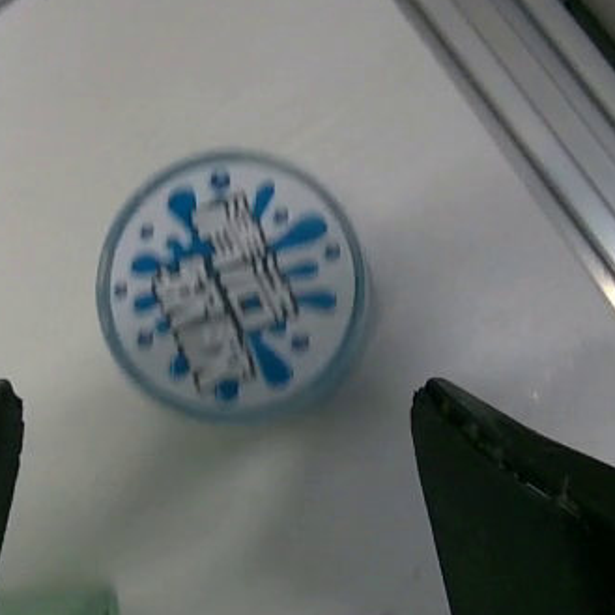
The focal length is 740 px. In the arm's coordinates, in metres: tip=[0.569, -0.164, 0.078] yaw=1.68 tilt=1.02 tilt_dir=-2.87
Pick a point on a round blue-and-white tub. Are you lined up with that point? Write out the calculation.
Round blue-and-white tub: pixel (232, 286)
Spot straight below the gripper: (234, 397)
Gap right in the picture ≈ 0.000 m
Gap up in the picture ≈ 0.024 m
Picture right, in the arm's axes = (cos(yaw), sin(yaw)) = (cos(1.68), sin(1.68)) = (-0.109, 0.994)
Picture up, in the arm's axes = (-sin(yaw), cos(yaw)) = (-0.994, -0.109)
Move = gap right * picture right + gap up * picture up = 0.000 * (-0.109, 0.994) + 0.024 * (-0.994, -0.109) = (-0.024, -0.003) m
New position = tip + move = (0.569, -0.164) + (-0.024, -0.003) = (0.545, -0.167) m
Distance to move = sqrt((-0.024)^2 + (-0.003)^2) = 0.024 m
Lined up (within 0.02 m)? 0.024 >= 0.02, so no
